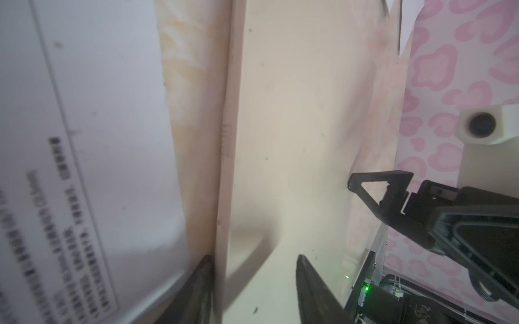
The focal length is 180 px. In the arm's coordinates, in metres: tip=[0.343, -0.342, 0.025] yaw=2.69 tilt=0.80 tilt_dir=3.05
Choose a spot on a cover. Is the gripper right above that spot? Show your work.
Cover: pixel (295, 140)
Spot straight below the gripper: (239, 256)
Gap right in the image ≈ 0.036 m
Gap up in the image ≈ 0.059 m
Image right, in the arm's axes = (cos(yaw), sin(yaw)) = (cos(2.69), sin(2.69)) = (-0.900, 0.436)
Image up, in the arm's axes = (-sin(yaw), cos(yaw)) = (-0.436, -0.900)
Move = gap right × image right + gap up × image up = 0.036 × (-0.900, 0.436) + 0.059 × (-0.436, -0.900) = (-0.058, -0.037) m
Goal = tip + move = (0.343, -0.342) + (-0.058, -0.037) = (0.285, -0.379) m
Length of the move = √((-0.058)² + (-0.037)²) = 0.069 m
Lined up (within 0.02 m)? 0.069 ≥ 0.02, so no
